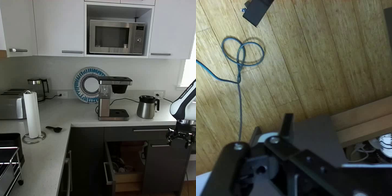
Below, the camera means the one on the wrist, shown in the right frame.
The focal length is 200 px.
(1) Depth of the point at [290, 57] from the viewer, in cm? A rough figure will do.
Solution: Approx. 105 centimeters.
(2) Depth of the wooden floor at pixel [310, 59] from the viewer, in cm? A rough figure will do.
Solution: Approx. 105 centimeters.
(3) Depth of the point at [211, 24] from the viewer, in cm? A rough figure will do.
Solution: Approx. 101 centimeters.
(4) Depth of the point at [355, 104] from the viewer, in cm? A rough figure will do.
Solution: Approx. 113 centimeters.
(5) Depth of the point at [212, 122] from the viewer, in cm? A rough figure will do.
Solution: Approx. 118 centimeters.
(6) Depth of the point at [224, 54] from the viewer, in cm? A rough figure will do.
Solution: Approx. 105 centimeters.
